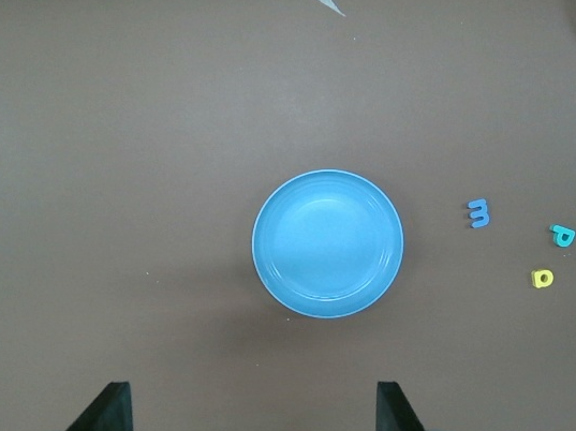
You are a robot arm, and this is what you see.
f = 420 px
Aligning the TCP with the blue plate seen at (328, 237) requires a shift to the right.
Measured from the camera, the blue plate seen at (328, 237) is 56.0 cm away.
